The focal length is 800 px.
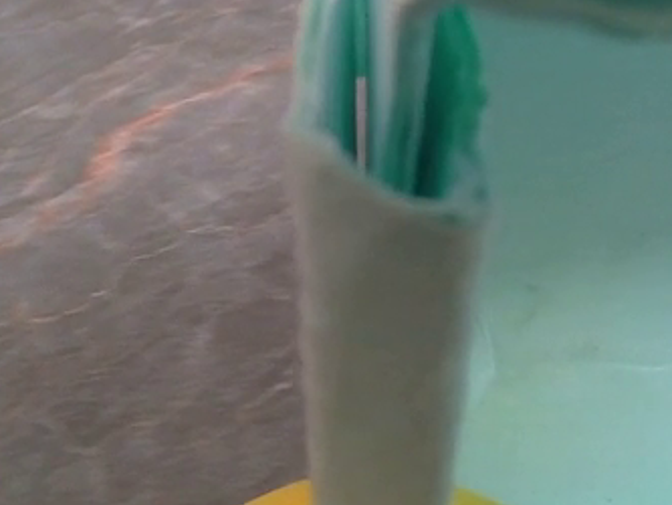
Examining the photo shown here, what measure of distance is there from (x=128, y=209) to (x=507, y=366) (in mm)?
116

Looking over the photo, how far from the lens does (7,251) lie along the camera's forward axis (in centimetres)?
17.2

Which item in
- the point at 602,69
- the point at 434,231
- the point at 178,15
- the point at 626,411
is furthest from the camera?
the point at 178,15

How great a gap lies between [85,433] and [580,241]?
0.10 metres

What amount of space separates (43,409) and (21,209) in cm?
5.7

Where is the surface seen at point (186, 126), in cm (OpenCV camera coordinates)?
(-3.8, -3.2, 20.2)

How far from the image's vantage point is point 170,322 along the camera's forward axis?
0.513 ft

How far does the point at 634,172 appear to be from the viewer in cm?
7.1

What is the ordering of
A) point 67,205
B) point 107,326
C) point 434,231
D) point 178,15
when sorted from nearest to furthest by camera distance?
point 434,231
point 107,326
point 67,205
point 178,15

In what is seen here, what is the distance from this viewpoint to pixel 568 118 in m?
0.07

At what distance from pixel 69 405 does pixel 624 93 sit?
113 mm

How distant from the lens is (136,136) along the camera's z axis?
7.87 inches

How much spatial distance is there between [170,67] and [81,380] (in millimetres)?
106

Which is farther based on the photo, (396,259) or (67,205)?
(67,205)

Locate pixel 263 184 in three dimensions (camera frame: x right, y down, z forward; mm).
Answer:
(-17, -16, 185)

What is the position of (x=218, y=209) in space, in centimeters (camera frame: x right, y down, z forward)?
(-2.6, -1.0, 17.9)

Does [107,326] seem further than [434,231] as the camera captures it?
Yes

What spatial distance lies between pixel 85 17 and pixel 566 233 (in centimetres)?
20.8

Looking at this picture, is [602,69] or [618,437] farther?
[618,437]

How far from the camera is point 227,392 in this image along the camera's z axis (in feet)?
0.47

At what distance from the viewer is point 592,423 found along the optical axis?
0.10 m

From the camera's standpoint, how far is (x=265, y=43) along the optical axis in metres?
0.23

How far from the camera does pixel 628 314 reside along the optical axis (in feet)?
0.28
